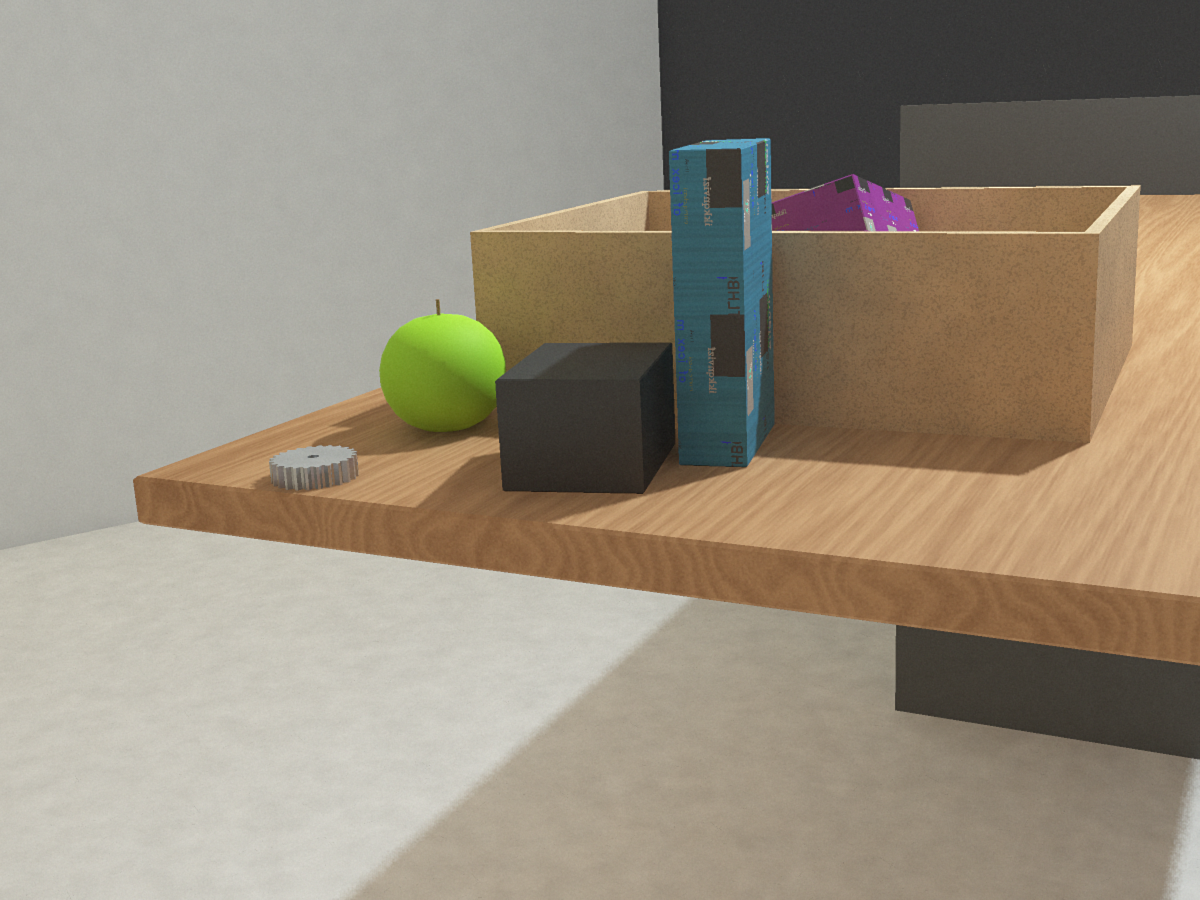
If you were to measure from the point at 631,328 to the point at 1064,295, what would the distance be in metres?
0.27

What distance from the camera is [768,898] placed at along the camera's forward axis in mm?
2013

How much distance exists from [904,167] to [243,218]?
2229mm

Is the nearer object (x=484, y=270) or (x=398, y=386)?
(x=398, y=386)

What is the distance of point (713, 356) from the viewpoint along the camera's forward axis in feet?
2.55

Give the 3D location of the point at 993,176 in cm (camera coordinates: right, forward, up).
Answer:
(63.6, 226.0, 44.2)

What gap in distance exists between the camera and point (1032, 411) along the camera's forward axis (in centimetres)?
81.5

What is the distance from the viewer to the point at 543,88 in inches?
173.28

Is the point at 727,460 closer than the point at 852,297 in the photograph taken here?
Yes

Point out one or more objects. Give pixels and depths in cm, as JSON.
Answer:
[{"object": "gear", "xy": [313, 467], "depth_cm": 78.5}]

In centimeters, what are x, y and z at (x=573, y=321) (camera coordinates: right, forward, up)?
(-1.8, 92.4, 8.5)

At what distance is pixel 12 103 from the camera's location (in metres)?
3.56

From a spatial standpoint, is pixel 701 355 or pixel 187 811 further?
pixel 187 811

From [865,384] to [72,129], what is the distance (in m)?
3.29

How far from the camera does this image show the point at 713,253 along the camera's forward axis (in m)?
0.76

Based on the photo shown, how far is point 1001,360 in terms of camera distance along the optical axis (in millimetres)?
815

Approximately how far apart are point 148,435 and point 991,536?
11.707ft

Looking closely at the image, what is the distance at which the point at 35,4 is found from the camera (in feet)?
11.64
